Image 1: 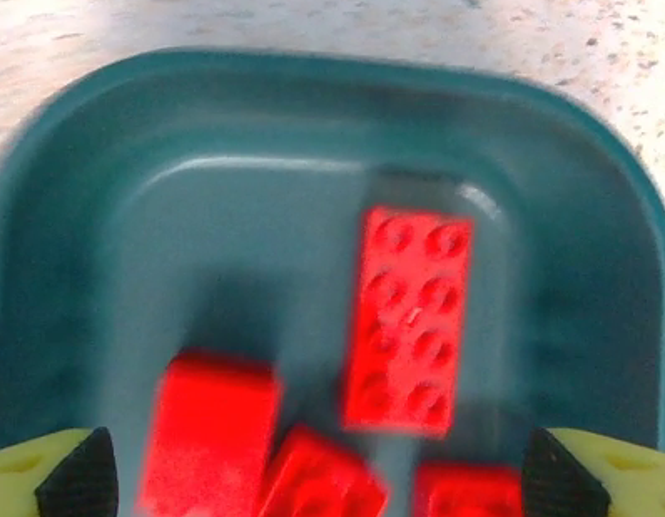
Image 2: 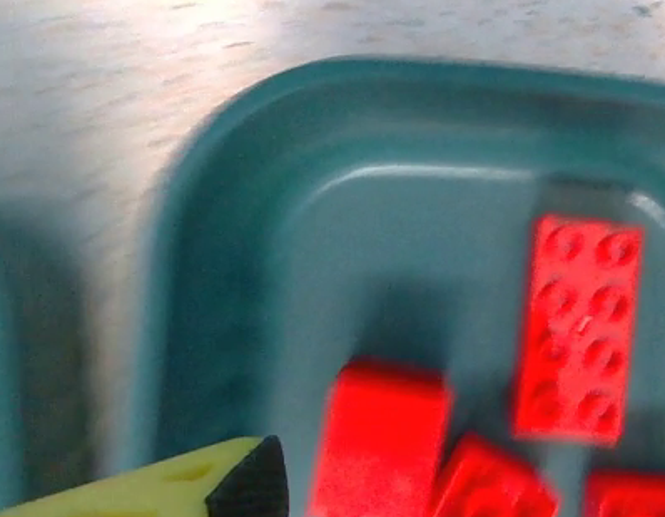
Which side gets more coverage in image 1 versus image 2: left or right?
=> right
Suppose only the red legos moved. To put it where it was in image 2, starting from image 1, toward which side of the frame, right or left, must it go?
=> right
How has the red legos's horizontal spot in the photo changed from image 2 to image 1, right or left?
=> left
